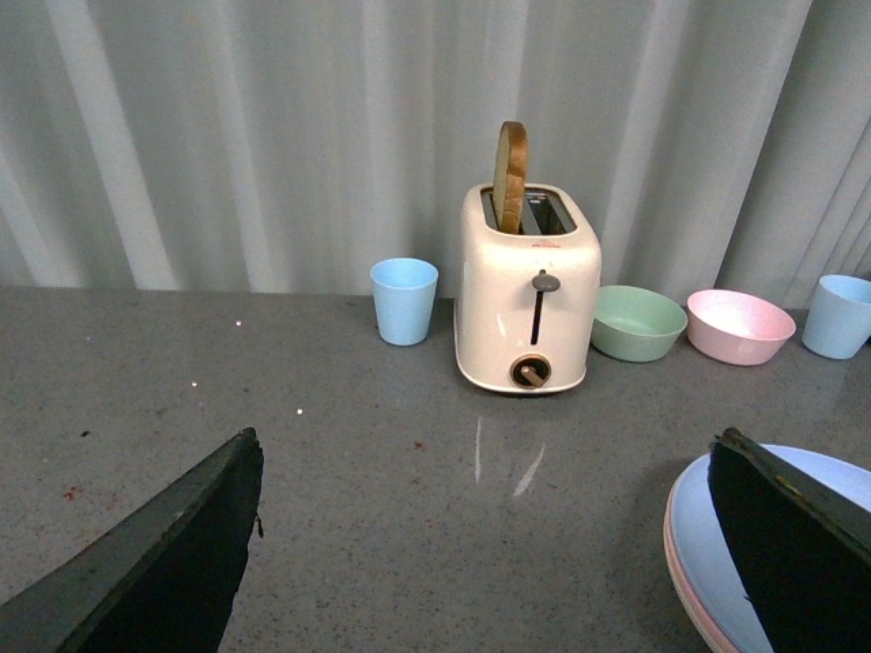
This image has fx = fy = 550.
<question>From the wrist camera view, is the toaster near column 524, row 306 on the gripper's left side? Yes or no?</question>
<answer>No</answer>
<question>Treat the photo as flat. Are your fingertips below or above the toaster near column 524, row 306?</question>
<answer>Below</answer>
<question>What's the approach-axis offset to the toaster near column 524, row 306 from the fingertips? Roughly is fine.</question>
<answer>About 36 centimeters</answer>
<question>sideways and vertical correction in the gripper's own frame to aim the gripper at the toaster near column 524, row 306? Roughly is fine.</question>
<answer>7 centimeters right; 16 centimeters down</answer>
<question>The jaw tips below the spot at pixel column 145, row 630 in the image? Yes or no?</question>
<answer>No</answer>
